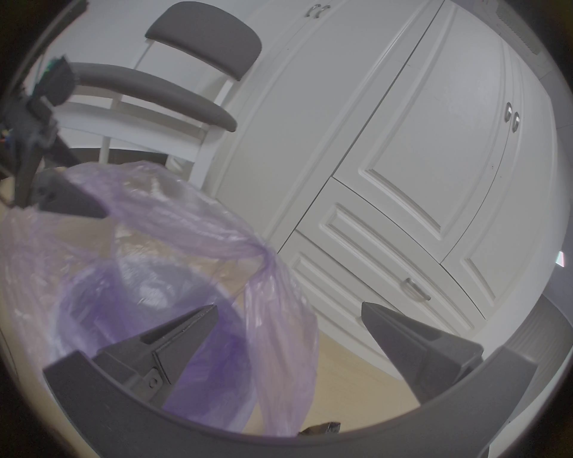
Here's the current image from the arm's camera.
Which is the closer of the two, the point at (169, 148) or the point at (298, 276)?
The point at (169, 148).
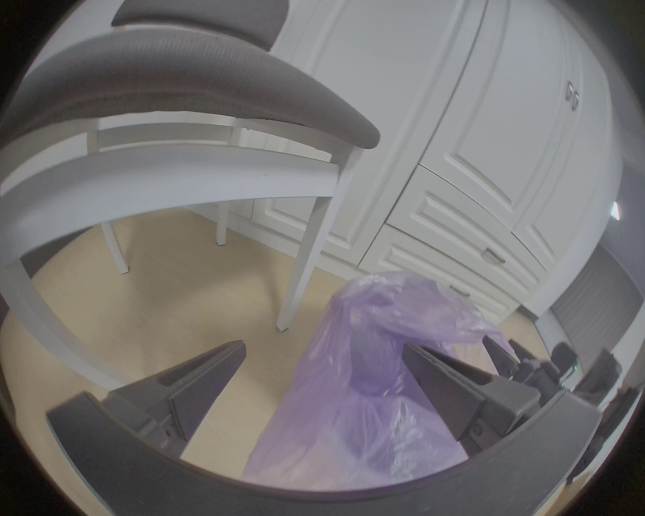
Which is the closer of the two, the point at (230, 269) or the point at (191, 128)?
The point at (191, 128).
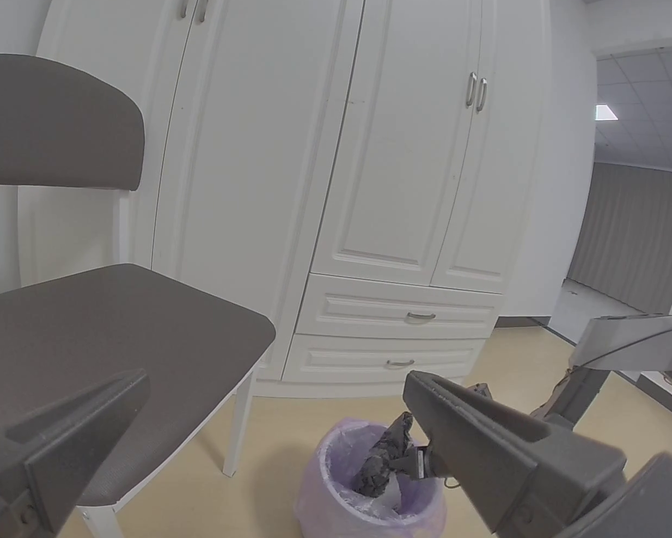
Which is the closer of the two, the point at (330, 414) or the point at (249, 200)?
The point at (249, 200).
